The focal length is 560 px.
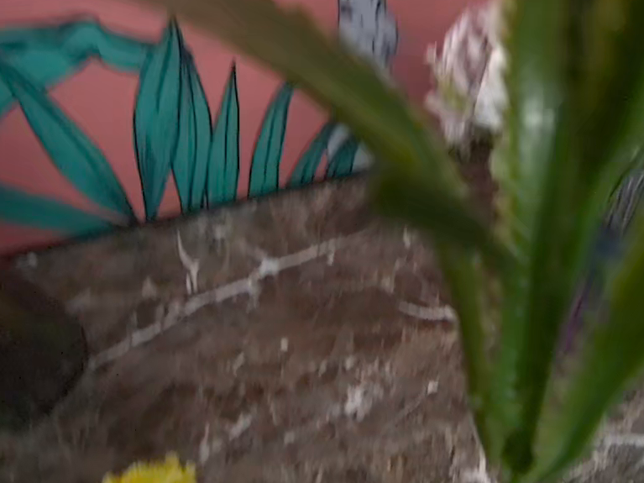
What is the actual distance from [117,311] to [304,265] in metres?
0.162

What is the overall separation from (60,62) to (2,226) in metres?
0.176

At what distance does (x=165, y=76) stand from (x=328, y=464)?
349mm

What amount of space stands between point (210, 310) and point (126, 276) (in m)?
0.090

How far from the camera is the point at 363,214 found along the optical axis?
59.8 centimetres

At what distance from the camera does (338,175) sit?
2.148ft

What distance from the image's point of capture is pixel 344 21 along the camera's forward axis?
567 millimetres

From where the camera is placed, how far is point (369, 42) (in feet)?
1.923

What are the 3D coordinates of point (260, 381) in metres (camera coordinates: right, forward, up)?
(-0.044, 0.513, -0.110)

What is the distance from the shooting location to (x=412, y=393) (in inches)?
18.94

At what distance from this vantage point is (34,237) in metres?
0.665

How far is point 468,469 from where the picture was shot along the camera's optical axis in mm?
432

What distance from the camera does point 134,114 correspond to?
59.5 centimetres

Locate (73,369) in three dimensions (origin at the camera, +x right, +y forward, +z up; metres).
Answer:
(-0.184, 0.535, -0.096)

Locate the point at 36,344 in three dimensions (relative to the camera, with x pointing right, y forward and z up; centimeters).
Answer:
(-19.7, 50.3, -7.2)

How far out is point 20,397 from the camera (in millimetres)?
507
